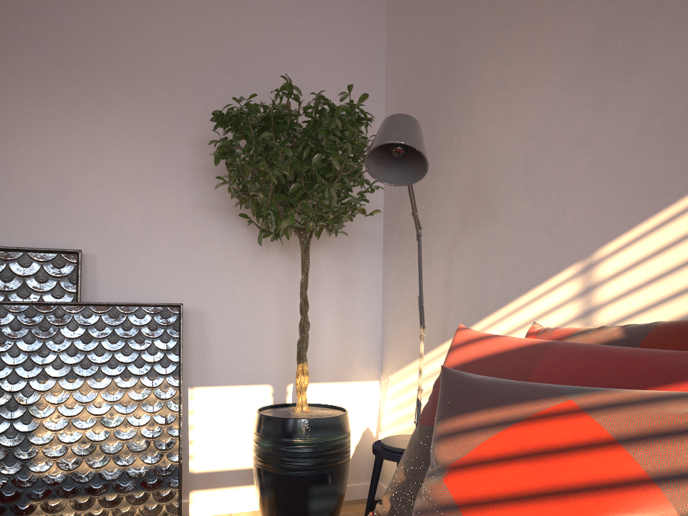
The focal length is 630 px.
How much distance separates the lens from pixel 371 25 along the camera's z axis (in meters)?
3.45

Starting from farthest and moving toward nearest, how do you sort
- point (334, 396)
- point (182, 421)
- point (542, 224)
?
point (334, 396) → point (182, 421) → point (542, 224)

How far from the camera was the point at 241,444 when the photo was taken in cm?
304

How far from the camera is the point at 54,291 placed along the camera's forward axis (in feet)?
8.85

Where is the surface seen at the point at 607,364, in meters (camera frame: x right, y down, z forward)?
(0.54, 0.22, 1.28)

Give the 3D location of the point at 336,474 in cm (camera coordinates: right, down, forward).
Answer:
(-3, 92, 263)

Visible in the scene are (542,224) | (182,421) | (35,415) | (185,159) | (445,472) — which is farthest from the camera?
(185,159)

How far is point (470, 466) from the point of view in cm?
108

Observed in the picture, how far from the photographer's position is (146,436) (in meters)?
2.66

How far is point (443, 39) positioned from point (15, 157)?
196cm

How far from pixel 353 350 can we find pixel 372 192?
899 millimetres

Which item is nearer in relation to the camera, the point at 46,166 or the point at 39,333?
the point at 39,333

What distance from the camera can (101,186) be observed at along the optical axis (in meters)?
2.88

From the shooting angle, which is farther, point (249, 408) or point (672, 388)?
point (249, 408)

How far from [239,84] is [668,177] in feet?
6.88

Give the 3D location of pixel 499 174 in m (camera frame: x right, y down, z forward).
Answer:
(0.60, -0.32, 2.45)

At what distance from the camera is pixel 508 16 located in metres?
2.45

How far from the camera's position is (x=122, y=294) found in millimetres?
2883

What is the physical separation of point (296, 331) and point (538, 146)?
1.53 metres

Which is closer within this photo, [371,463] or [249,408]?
[249,408]

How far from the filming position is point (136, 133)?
2.95 m

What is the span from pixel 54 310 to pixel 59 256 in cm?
25

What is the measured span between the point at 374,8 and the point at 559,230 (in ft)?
6.28
